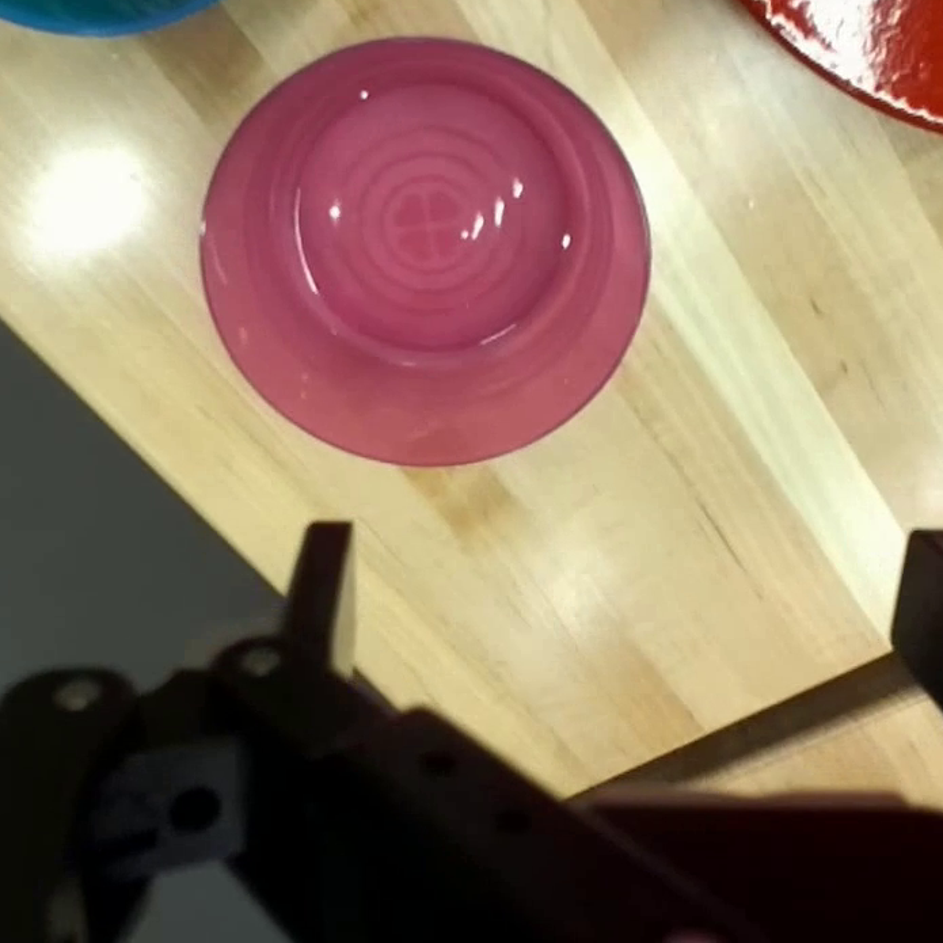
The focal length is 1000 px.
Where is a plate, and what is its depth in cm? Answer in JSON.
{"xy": [424, 242], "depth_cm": 29.5}
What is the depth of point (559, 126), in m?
0.272
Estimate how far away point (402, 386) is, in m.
0.316
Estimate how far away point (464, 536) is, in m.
0.359
